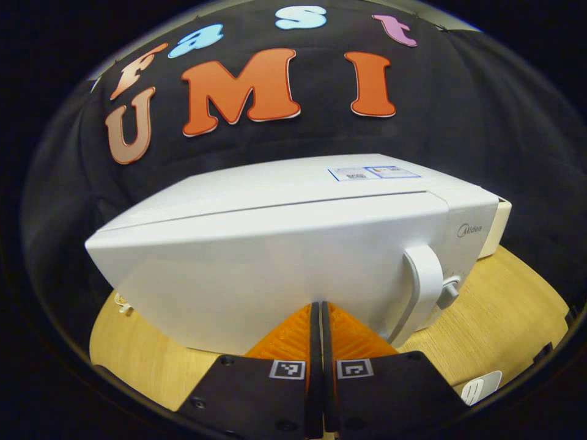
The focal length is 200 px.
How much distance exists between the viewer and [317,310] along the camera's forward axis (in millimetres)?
130

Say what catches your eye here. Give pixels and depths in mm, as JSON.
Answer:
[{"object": "handle", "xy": [425, 287], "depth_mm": 103}, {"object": "microwave door", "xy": [265, 269], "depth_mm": 125}]

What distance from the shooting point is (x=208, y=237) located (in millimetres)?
114

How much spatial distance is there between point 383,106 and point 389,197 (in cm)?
60.0

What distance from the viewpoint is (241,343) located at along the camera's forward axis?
0.643 ft

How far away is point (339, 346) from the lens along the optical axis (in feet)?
0.269

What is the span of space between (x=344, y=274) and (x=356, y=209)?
0.052 metres

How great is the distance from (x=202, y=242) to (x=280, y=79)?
2.017ft

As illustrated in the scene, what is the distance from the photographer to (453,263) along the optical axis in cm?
13.8

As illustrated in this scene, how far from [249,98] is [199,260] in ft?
1.948

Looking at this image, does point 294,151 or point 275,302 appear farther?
point 294,151

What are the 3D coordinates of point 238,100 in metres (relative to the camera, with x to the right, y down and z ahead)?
(-0.185, -0.422, 0.488)

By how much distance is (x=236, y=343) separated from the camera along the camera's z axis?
0.648ft

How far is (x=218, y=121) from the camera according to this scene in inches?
20.51

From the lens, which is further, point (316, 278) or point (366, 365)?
point (316, 278)

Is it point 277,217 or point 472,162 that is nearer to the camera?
point 277,217

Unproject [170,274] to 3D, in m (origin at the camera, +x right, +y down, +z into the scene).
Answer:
(-0.102, 0.049, 0.131)

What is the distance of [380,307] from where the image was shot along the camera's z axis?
0.503 ft
